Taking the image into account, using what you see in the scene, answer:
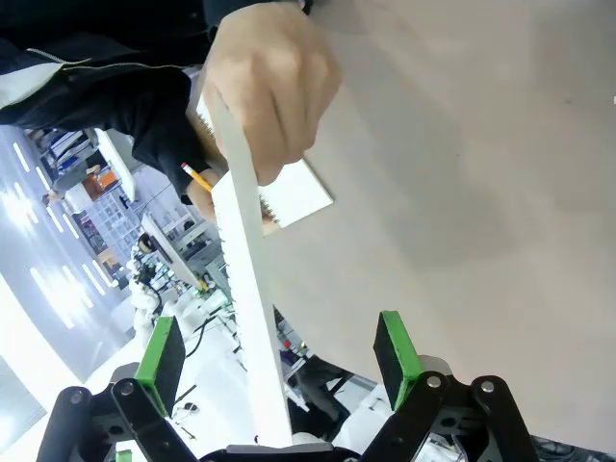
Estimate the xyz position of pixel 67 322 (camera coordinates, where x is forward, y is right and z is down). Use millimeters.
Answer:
(3718, -3146, 1091)

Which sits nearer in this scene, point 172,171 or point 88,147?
point 172,171

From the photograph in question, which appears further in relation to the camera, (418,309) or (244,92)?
(418,309)

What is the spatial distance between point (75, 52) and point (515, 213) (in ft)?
1.448

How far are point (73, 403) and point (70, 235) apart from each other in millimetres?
6100

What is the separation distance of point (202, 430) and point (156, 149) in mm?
2365

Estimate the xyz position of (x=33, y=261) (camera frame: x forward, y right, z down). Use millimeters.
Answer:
(3523, -3567, 284)

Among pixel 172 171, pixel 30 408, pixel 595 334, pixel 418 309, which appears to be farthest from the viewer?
pixel 30 408

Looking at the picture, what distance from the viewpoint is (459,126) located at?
19.8cm

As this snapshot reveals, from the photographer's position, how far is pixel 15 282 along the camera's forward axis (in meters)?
2.962

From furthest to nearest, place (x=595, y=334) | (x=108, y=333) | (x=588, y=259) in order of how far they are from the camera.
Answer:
(x=108, y=333) > (x=595, y=334) > (x=588, y=259)

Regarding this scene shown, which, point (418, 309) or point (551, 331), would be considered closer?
point (551, 331)

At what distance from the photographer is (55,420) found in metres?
0.068

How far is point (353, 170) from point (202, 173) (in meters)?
0.269

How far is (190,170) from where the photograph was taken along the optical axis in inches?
18.55

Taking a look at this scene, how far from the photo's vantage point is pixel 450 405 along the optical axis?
89 millimetres

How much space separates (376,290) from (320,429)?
256.5 centimetres

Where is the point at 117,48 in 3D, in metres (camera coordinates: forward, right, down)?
(0.323, -0.223, -0.223)

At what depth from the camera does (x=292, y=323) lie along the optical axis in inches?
31.80

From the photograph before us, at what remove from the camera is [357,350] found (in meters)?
0.592

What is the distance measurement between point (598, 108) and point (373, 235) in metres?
0.244

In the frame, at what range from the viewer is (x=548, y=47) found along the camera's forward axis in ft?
0.407

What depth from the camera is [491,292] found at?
26.3cm
